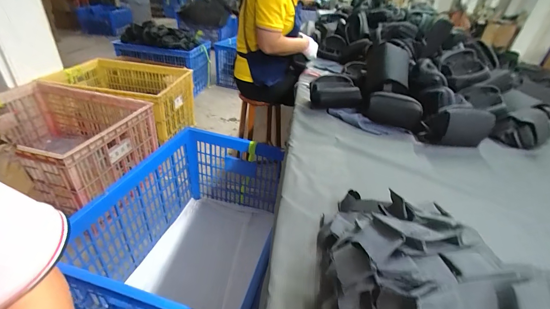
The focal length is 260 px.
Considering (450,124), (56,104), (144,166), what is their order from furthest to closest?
(56,104), (144,166), (450,124)

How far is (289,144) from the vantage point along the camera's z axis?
0.785 metres

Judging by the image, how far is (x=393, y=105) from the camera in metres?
0.854

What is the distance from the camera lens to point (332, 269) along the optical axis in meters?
0.359

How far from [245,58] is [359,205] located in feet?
4.413

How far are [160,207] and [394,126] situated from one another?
117.0 cm

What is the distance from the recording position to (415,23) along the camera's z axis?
0.997m

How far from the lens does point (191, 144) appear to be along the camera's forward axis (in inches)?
60.87

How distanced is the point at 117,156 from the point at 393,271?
1.738 meters

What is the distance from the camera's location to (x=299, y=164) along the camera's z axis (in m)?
0.698

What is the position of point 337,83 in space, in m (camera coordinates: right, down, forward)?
(0.235, -0.269, 0.994)

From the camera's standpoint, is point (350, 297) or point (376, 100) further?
point (376, 100)

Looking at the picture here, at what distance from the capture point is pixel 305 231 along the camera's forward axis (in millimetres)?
512

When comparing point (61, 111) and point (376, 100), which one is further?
point (61, 111)

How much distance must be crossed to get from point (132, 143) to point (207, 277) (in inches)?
38.36

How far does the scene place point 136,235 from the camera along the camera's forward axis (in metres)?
1.234

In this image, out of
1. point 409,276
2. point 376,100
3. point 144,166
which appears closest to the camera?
point 409,276

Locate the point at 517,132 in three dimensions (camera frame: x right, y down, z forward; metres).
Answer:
(0.809, -0.075, 0.881)

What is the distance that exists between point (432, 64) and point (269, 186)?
3.252ft

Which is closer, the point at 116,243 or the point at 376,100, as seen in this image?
the point at 376,100

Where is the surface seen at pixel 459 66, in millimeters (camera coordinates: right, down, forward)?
(700, -335, 1002)

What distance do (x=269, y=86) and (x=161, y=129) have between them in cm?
111.6

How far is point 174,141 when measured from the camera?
4.837ft
